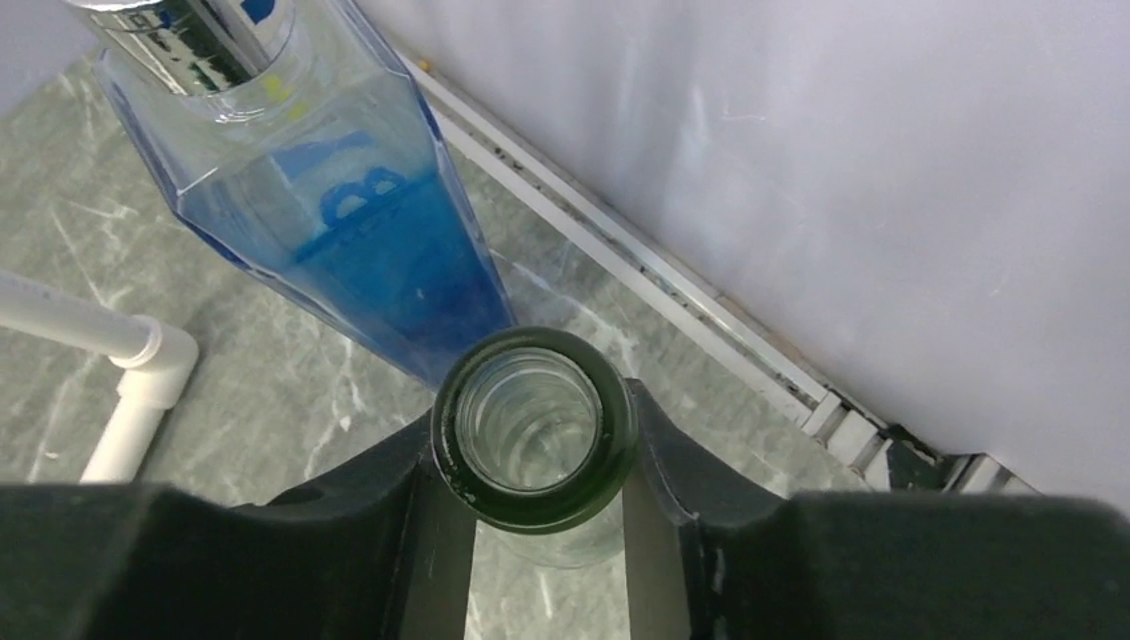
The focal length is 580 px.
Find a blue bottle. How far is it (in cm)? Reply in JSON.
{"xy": [260, 90], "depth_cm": 11.7}
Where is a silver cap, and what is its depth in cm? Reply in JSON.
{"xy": [201, 46], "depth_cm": 10.5}
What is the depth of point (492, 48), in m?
0.403
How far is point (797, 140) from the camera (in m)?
0.264
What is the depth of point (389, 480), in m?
0.081
